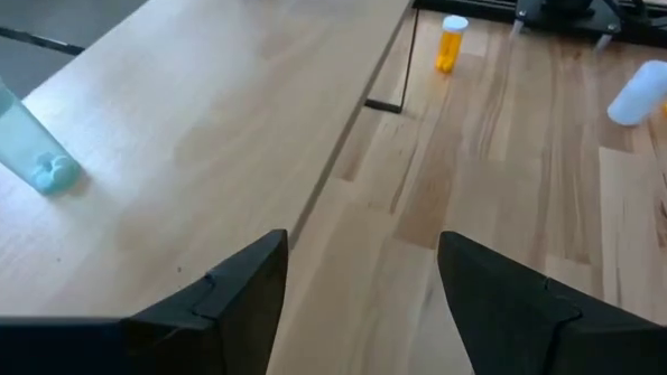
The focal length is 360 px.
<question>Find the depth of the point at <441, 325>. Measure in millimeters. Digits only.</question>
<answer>276</answer>
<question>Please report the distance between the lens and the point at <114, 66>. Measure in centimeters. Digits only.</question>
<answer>23.7</answer>
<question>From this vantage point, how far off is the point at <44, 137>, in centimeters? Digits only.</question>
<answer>16.8</answer>
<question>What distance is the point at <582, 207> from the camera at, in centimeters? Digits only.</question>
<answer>32.7</answer>
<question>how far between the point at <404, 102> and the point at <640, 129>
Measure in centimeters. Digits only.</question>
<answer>25.0</answer>
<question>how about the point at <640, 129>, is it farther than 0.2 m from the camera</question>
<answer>Yep.</answer>
